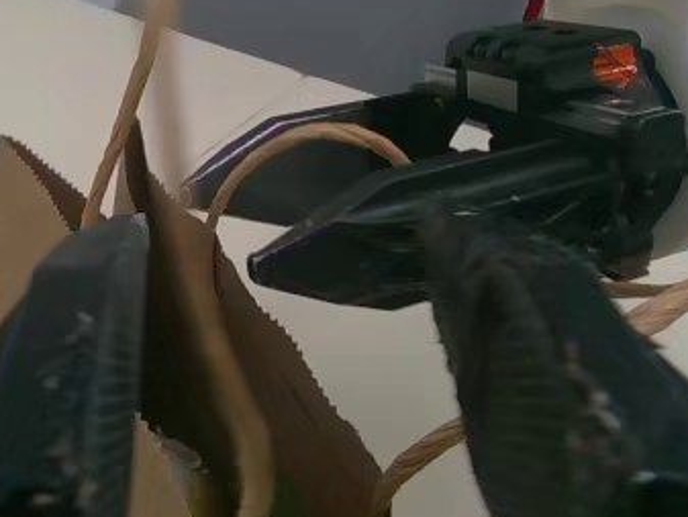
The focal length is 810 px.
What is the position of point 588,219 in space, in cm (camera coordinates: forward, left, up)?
(17.8, -5.1, 0.9)

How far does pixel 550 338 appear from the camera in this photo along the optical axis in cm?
7.4

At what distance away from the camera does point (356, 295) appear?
0.490ft

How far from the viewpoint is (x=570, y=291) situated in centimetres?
7.9

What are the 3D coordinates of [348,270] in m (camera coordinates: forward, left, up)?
(0.144, 0.000, -0.002)

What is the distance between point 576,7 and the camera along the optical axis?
0.20 metres

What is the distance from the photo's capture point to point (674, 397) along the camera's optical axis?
0.07 meters

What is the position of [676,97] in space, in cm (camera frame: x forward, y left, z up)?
(19.4, -7.6, 3.8)

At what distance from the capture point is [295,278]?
137 millimetres

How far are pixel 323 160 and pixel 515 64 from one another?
0.05m

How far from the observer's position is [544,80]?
7.02 inches

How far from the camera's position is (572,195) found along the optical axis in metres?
0.17

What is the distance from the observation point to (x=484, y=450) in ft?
0.28

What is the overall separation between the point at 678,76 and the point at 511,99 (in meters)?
0.04
